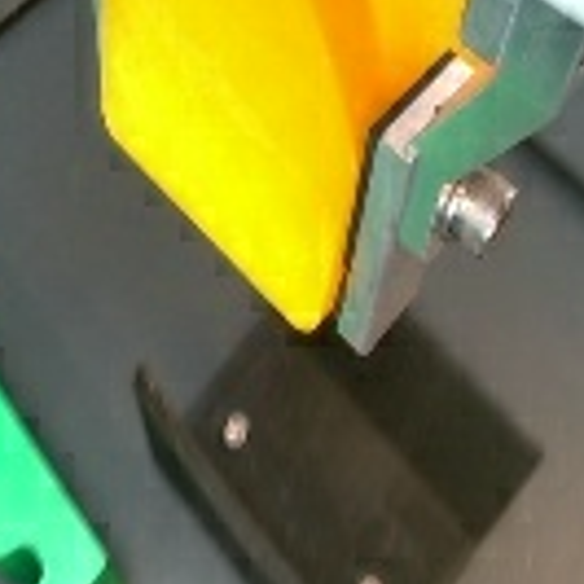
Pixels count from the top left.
Distance between the spot at pixel 85,366 and the spot at pixel 103,362 please
(Unit: meters) -> 0.008 m.
Estimate how far the spot at pixel 559,208 lies from the spot at pixel 2,6 in the physical scene. (Unit: meters) -> 0.313 m.
Let me check the distance from the spot at pixel 63,292 to the spot at pixel 177,463. (Unit: meters) -> 0.112 m.
Is the spot at pixel 63,292 more than 0.2 m from where the picture was taken? (yes/no) -> Yes.
What's the camera's distance to the spot at pixel 559,208? (Unit: meters) -> 0.368 m.
